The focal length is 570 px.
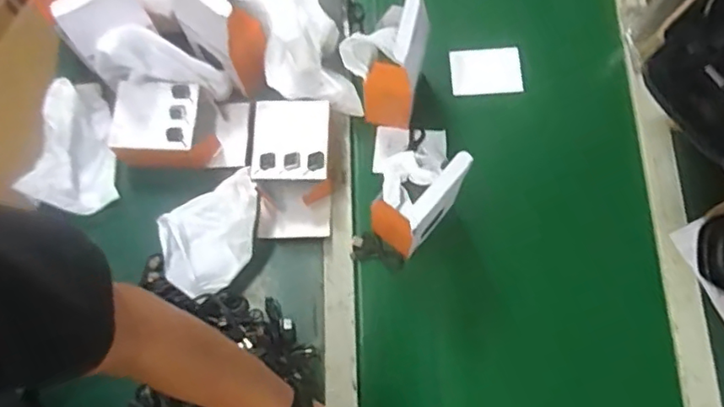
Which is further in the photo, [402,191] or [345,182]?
[345,182]

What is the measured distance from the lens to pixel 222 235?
73.6 cm

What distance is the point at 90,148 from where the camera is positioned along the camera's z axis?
75.1 cm

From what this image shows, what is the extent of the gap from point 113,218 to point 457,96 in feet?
1.657

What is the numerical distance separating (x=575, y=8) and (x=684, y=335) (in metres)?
0.511

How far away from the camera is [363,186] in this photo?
0.782m

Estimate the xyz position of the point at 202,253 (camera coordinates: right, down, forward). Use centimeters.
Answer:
(-20.5, 6.4, 72.9)

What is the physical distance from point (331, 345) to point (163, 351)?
0.315 meters

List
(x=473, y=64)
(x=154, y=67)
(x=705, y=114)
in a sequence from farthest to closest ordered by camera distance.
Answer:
(x=473, y=64) > (x=154, y=67) > (x=705, y=114)

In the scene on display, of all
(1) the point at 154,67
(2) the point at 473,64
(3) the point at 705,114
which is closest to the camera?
(3) the point at 705,114

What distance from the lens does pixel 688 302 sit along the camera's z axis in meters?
0.726

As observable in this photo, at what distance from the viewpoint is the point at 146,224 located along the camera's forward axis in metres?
0.765

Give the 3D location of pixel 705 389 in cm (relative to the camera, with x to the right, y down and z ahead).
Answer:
(41.4, 22.6, 68.8)

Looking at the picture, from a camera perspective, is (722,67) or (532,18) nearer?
(722,67)

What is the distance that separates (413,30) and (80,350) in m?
0.491

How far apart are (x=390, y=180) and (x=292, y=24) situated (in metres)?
0.227

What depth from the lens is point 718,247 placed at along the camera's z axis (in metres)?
0.658

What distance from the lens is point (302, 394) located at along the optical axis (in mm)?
589

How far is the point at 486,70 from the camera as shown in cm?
84.0

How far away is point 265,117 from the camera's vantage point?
73.7cm

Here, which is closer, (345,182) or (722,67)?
(722,67)

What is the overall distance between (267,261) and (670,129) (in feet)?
1.845

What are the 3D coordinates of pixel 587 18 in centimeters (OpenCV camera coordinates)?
(34.6, -28.3, 90.4)
